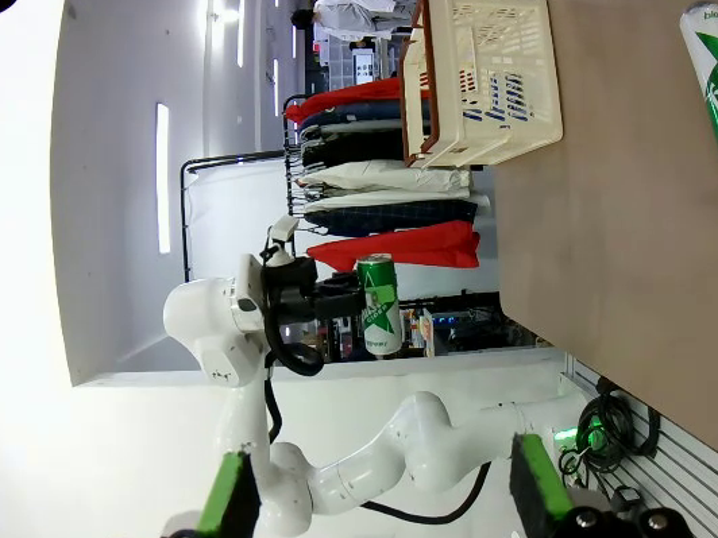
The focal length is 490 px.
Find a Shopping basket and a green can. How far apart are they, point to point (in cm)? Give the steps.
Shopping basket: at (482, 72), depth ≈ 66.6 cm
Green can: at (378, 306), depth ≈ 62.8 cm
Offset in the image plane ≈ 38.4 cm
Depth offset = 66.6 - 62.8 = 3.8 cm
Total distance = sqrt(offset in the image plane^2 + depth offset^2) = sqrt(38.4^2 + 3.8^2) = 38.6 cm
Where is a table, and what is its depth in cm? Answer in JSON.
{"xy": [664, 240], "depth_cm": 46.8}
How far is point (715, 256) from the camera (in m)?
0.384
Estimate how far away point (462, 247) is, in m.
2.150
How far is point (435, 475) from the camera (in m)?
0.877
